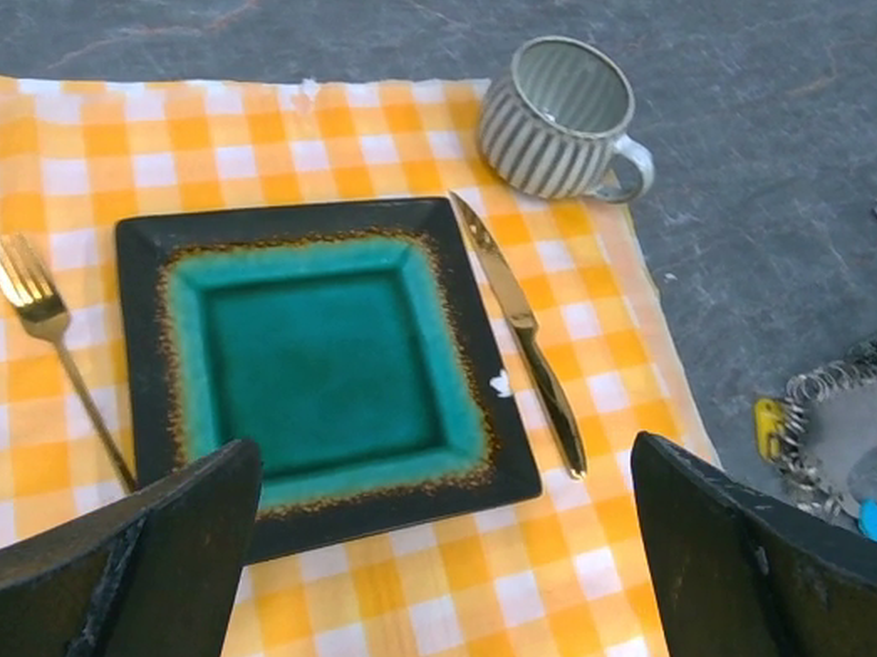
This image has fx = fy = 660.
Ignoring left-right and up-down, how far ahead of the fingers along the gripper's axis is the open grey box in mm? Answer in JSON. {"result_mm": null}
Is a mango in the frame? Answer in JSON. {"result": false}
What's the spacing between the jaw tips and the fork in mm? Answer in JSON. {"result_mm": 314}
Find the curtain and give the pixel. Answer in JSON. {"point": null}
